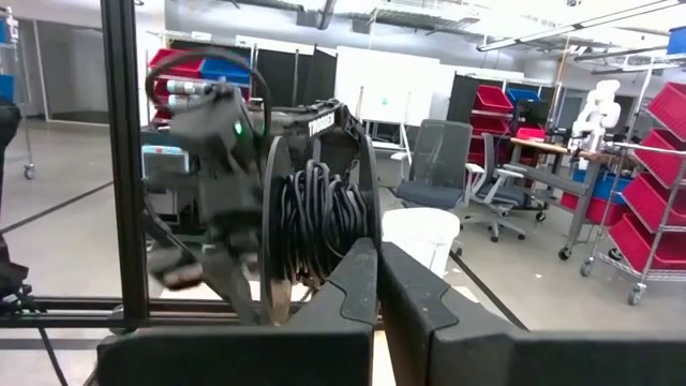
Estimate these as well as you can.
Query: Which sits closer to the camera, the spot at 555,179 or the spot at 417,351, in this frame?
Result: The spot at 417,351.
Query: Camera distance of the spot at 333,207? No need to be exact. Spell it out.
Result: Twelve centimetres.
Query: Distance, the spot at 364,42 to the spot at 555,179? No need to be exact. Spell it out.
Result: Three hundred forty-seven centimetres.
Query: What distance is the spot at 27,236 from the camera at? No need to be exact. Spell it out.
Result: Two hundred fifty-five centimetres.
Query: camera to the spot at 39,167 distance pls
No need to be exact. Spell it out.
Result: Four hundred fourteen centimetres.
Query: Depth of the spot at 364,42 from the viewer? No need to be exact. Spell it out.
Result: Five hundred thirty-nine centimetres.
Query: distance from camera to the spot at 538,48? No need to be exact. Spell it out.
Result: Five hundred fifty-three centimetres.
